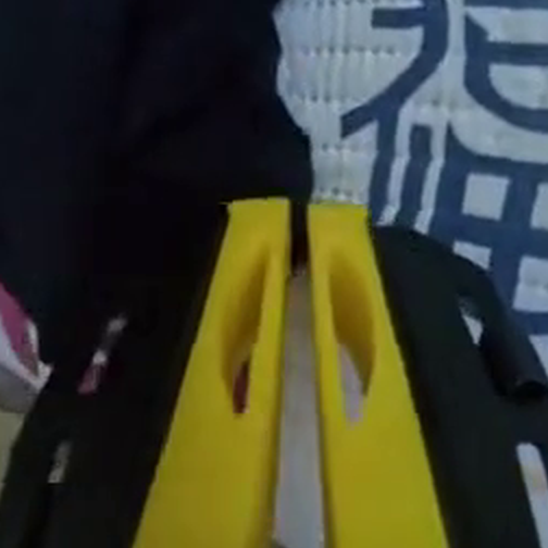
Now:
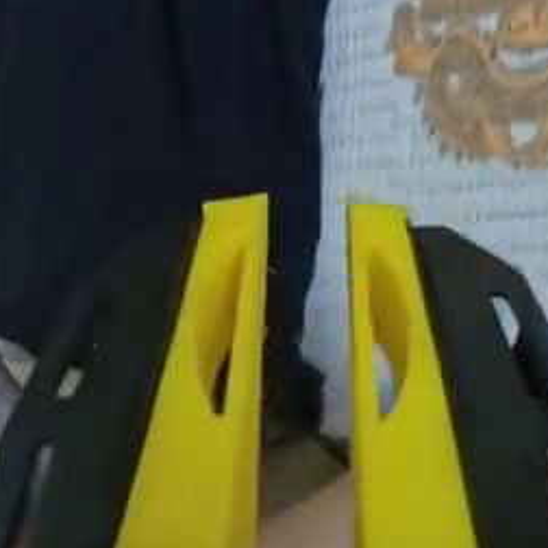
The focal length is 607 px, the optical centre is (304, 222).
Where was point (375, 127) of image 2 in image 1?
out of view
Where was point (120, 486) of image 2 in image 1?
on the gripper
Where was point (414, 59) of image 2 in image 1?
out of view
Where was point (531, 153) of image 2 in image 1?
out of view
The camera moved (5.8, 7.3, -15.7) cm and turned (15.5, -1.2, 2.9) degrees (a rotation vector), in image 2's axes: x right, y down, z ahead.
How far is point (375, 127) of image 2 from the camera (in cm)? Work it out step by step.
Same point in image 1: out of view, so can't triangulate
Depth ≈ 24.7 cm
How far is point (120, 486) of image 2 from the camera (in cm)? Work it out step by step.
Same point in image 1: it moves with the camera, so can't triangulate
Depth ≈ 6.7 cm
